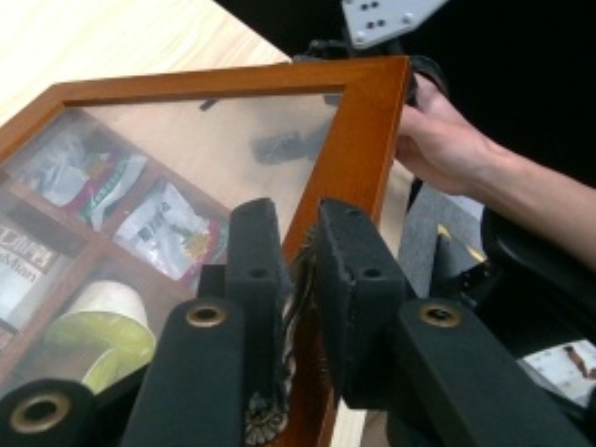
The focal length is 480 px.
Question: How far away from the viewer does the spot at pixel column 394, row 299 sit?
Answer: 8.0 cm.

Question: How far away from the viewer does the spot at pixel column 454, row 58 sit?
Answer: 90.2 cm.

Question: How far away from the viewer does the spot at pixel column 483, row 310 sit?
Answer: 50.9 cm.

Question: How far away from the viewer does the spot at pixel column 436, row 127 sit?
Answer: 38.2 cm.

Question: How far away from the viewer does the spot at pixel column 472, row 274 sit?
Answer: 161.7 cm.

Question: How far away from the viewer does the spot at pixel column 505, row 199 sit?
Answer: 41.6 cm.

